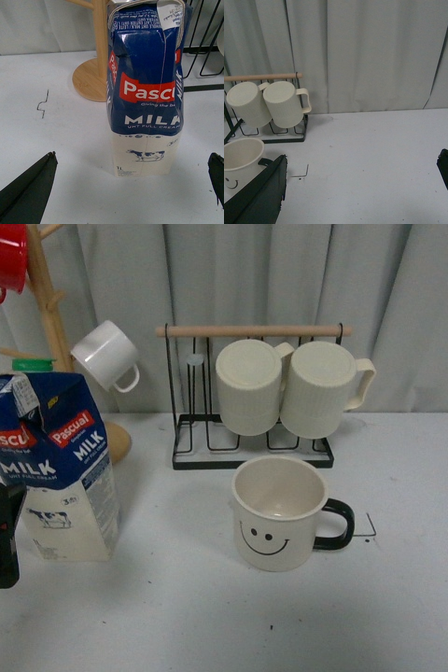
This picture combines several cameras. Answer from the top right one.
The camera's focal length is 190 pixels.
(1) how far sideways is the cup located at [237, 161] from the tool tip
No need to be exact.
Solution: 23 centimeters left
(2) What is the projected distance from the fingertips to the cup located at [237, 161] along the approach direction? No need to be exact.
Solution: 21 centimeters
